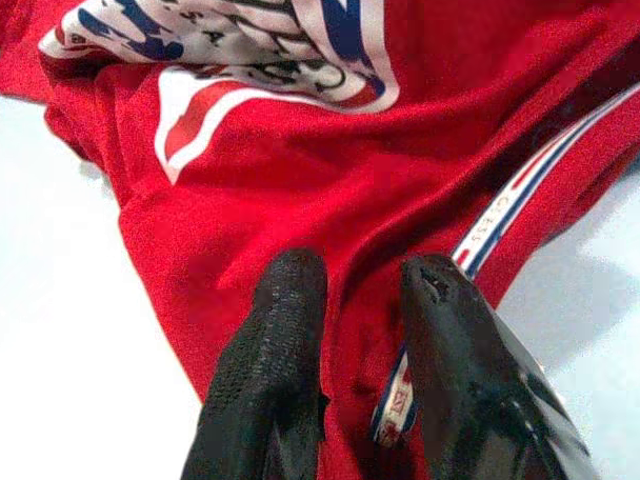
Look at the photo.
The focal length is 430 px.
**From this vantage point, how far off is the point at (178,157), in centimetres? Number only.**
15.3

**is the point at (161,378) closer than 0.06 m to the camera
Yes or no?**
no

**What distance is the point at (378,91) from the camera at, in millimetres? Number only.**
122

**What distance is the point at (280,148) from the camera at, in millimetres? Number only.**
125

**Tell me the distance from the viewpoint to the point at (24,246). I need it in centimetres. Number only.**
26.3

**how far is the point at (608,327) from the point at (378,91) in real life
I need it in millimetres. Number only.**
86

